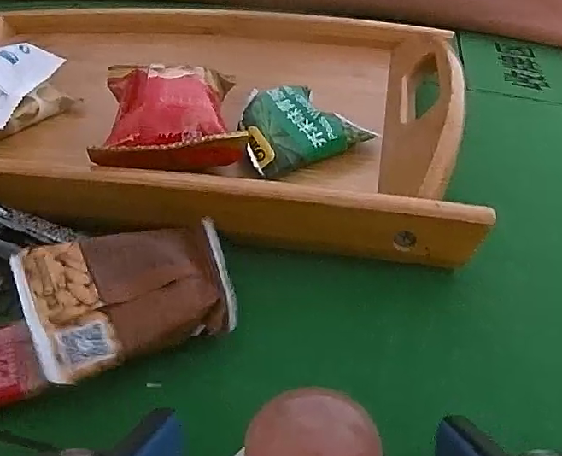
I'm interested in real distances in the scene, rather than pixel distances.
the spot at pixel <266, 247> → the spot at pixel <67, 107> length: 16.3 cm
depth to the spot at pixel <67, 107>: 33.6 cm
depth reading for the spot at pixel <266, 247>: 24.6 cm
the spot at pixel <215, 208> depth (from camera): 23.7 cm
depth order the spot at pixel <535, 2> vs the spot at pixel <207, 371> - farther: the spot at pixel <535, 2>
distance between the spot at pixel <207, 371> and the spot at pixel <215, 208>: 6.6 cm
depth of the spot at pixel <312, 9>: 55.8 cm
